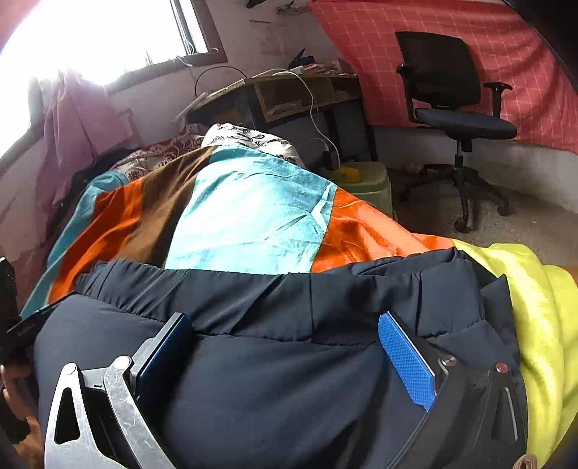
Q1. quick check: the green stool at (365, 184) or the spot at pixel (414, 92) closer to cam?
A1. I'd say the green stool at (365, 184).

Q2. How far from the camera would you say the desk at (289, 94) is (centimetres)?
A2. Its depth is about 61.8 centimetres.

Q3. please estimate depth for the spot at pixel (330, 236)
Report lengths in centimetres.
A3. Estimated at 21.4 centimetres.

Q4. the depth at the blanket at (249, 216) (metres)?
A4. Estimated at 0.235 metres.

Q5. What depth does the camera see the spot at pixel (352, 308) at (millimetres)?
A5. Close to 122 millimetres.

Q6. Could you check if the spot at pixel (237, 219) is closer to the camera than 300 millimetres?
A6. yes

